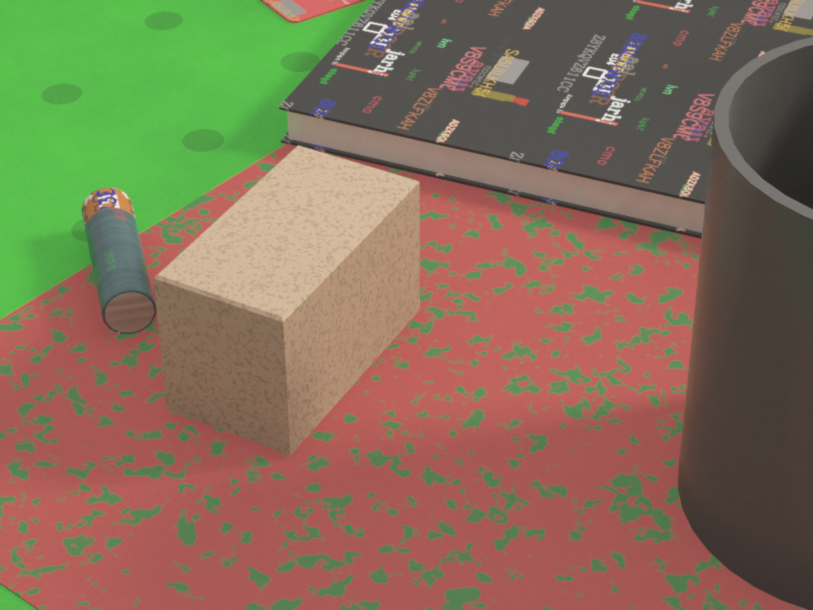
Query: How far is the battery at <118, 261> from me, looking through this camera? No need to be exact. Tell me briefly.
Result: The camera sees the battery at <118, 261> at a depth of 533 mm.
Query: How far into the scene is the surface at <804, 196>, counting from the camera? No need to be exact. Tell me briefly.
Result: The estimated depth of the surface at <804, 196> from the camera is 473 mm.
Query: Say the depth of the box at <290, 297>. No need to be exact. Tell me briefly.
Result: In this image, the depth of the box at <290, 297> is roughly 472 mm.
